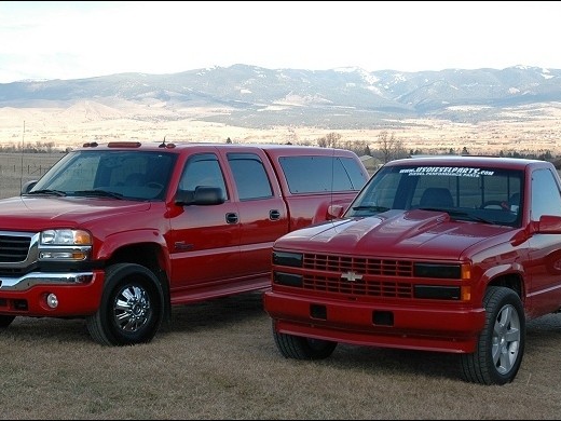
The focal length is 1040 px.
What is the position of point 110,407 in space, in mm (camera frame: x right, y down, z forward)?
(-1177, 1364, 7222)

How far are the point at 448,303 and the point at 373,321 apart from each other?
58 cm

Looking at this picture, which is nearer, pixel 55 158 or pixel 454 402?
pixel 454 402

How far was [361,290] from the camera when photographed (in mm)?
8067

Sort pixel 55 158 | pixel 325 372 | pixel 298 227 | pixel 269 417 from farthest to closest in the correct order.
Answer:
1. pixel 55 158
2. pixel 298 227
3. pixel 325 372
4. pixel 269 417

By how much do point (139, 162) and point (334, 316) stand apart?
11.8ft

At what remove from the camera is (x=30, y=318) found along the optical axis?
36.3 ft

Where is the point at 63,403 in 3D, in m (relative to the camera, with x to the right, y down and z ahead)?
(-1.53, 1.35, 7.32)

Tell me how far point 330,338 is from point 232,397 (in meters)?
1.06

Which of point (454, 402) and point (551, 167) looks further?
point (551, 167)

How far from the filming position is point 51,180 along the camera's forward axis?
11.2 metres

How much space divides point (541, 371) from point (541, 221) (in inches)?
49.4

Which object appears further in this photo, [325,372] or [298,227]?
[298,227]

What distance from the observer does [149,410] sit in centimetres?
715

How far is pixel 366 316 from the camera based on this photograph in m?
7.94

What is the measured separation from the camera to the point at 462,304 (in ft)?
25.5

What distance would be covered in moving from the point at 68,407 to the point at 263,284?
4318 millimetres

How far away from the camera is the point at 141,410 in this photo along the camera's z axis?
7138 millimetres

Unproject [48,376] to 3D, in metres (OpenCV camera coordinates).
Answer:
(-1.82, 1.29, 8.14)

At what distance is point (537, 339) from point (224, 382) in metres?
3.88

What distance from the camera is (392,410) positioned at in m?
7.16

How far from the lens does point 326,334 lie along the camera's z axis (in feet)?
27.1

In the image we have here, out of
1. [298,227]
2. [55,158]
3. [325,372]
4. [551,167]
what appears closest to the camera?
[325,372]
